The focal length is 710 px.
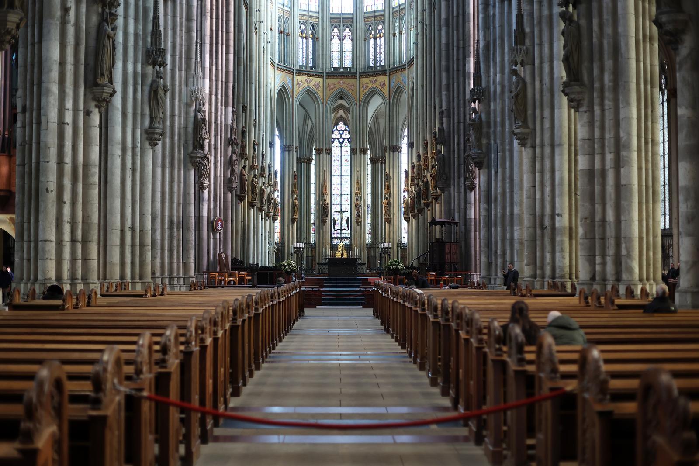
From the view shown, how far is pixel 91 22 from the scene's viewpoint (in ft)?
50.6

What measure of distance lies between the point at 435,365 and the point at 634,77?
8.52m

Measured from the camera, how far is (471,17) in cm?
3356

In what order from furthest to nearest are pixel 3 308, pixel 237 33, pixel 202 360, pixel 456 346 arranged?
pixel 237 33 > pixel 3 308 > pixel 456 346 > pixel 202 360

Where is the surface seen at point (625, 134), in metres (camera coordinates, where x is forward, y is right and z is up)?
(14.69, 5.72, 2.04)

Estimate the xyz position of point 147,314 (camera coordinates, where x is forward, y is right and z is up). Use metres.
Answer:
(9.53, -2.73, -1.10)

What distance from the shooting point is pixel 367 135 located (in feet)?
191

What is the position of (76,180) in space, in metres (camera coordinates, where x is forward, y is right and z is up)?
(14.82, -5.71, 1.11)

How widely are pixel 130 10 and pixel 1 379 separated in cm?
1673

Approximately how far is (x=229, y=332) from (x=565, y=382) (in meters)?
5.26

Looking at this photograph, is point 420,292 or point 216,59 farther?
point 216,59

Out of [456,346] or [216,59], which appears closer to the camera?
[456,346]

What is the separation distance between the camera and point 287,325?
706 inches

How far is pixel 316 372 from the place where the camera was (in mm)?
10625

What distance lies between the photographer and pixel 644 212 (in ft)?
48.5

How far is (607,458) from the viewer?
3.85 m

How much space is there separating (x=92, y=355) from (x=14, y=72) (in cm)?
2401

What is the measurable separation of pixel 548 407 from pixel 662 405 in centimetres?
162

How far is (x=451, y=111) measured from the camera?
118ft

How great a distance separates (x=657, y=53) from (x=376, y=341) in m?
8.65

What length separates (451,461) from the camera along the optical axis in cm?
591

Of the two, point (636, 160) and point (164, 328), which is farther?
point (636, 160)

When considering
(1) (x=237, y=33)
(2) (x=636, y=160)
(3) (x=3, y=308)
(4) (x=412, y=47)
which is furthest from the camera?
(4) (x=412, y=47)
